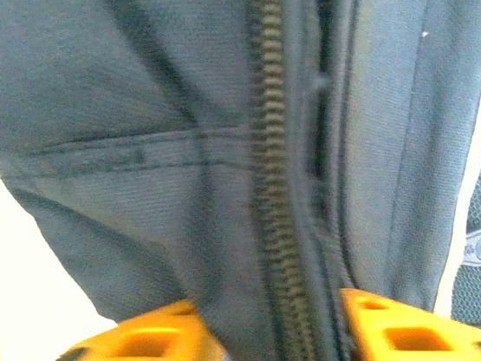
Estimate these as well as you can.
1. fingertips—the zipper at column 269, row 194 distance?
4.2 centimetres, roughly.
